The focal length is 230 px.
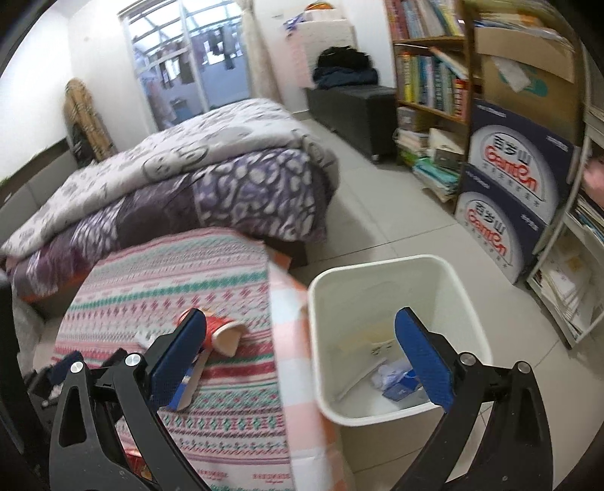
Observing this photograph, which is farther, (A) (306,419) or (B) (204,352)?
(B) (204,352)

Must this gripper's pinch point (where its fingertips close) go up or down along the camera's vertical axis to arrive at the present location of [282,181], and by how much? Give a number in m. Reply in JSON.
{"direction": "up", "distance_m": 0.180}

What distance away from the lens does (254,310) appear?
0.320 meters

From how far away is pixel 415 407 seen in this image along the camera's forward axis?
18.6 cm

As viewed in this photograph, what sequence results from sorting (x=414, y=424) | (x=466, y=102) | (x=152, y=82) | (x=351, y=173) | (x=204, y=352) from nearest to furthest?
(x=204, y=352), (x=414, y=424), (x=466, y=102), (x=351, y=173), (x=152, y=82)

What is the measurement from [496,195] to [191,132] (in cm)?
125.9

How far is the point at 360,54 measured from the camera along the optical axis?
1.319 metres

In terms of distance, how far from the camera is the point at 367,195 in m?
0.975

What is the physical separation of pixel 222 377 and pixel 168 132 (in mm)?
1530

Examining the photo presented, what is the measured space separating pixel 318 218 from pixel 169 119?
255.5cm

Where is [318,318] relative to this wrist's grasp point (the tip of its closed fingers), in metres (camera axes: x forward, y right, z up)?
(0.171, 0.020, -0.058)

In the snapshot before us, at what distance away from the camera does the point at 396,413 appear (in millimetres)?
186

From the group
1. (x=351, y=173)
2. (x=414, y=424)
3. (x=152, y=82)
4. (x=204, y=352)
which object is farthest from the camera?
(x=152, y=82)

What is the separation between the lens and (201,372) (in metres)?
0.251

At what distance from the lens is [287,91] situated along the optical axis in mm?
2008

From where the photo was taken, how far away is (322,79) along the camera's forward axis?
137.9cm

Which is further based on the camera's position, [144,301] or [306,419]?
[144,301]

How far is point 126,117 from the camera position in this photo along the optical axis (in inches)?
69.57

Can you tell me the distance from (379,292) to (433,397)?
0.322 m

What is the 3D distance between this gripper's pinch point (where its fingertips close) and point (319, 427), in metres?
0.175

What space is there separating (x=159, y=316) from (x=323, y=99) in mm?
1806

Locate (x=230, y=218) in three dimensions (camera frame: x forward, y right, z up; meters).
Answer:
(0.521, -0.166, 0.066)

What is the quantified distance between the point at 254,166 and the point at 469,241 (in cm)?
74.5

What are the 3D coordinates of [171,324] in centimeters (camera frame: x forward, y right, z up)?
(31.6, -21.0, -12.4)

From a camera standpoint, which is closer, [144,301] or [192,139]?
[144,301]

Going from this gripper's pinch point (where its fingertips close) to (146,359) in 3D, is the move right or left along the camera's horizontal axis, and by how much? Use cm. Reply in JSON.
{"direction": "left", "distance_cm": 5.9}

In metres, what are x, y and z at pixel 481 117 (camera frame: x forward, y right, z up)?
(0.472, 0.550, 0.398)
